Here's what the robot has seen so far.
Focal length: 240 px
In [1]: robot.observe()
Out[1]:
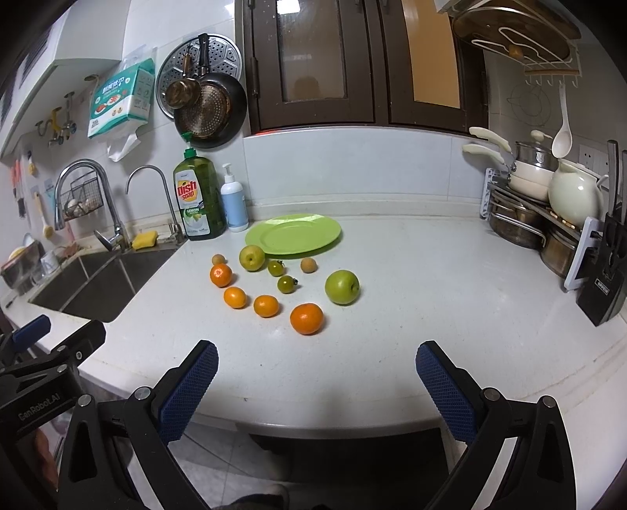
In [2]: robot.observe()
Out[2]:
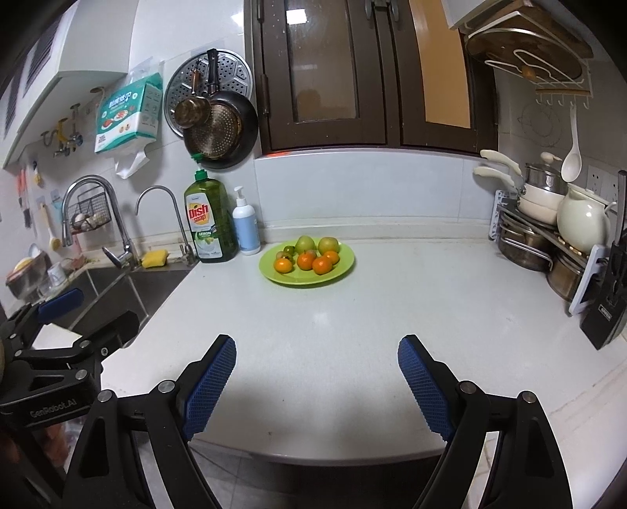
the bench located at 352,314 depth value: 41.2 cm.
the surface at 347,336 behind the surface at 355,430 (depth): 13.6 cm.
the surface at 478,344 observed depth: 31.2 cm.
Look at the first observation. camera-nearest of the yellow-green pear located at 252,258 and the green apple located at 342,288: The green apple.
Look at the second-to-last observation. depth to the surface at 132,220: 71.5 cm.
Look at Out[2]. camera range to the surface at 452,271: 50.4 cm.
